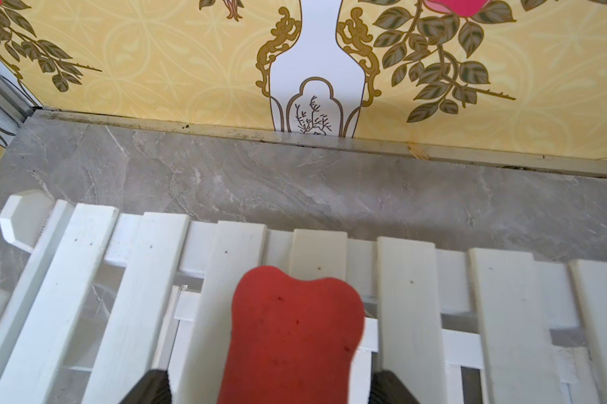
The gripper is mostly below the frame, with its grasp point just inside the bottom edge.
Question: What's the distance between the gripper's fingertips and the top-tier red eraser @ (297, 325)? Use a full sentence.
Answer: The distance separating the top-tier red eraser @ (297, 325) from the fingertips is 2.1 centimeters.

